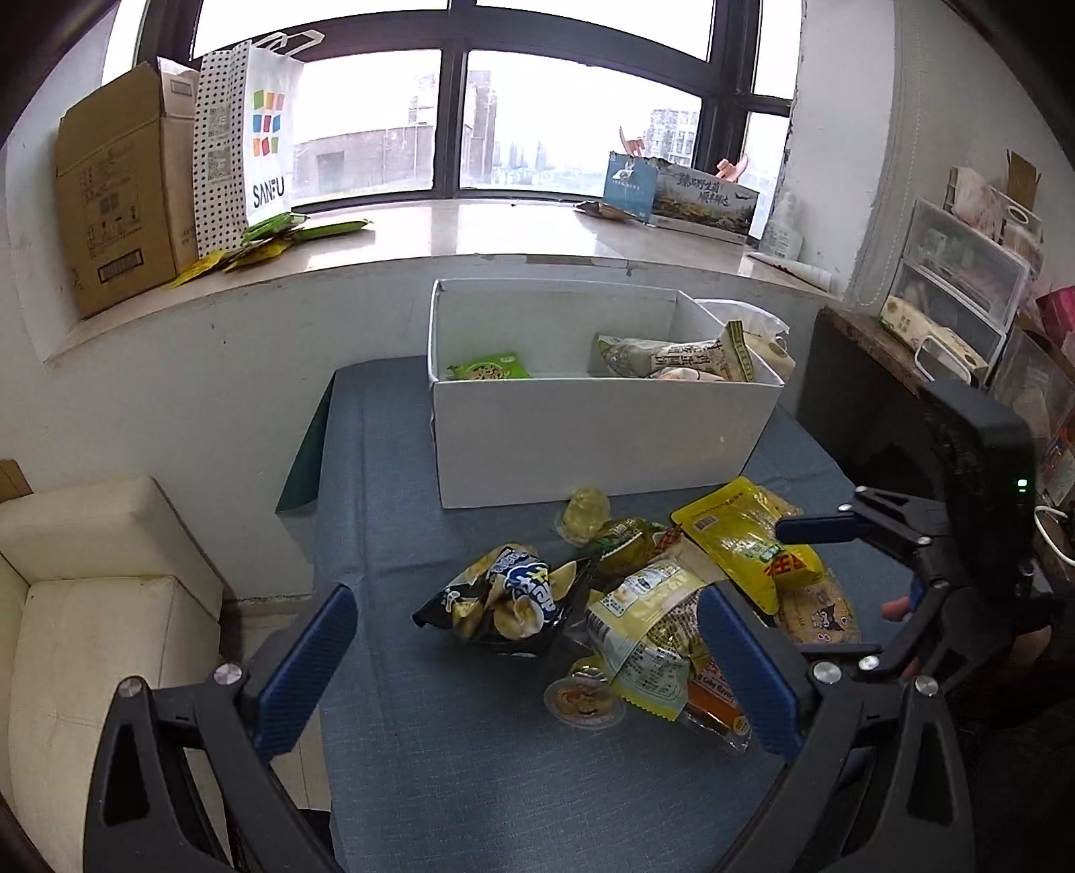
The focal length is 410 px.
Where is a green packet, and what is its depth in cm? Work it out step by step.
Location: (488, 368)
Edge pixels: (450, 367), (522, 365)
Size in the image = √((522 - 450)² + (367 - 365)²) = 72 px
Real size ≈ 7.7 cm
Depth = focal length · real size / size in the image = 410 · 7.7 / 72 = 43.8 cm
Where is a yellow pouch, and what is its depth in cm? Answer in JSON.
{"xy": [746, 544], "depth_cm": 28.6}
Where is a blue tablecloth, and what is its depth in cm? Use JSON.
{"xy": [417, 739], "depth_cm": 19.7}
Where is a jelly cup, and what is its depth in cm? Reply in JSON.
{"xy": [582, 699], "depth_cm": 20.5}
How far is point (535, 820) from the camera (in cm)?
16.7
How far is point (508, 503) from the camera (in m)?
0.335
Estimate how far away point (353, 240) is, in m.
0.485
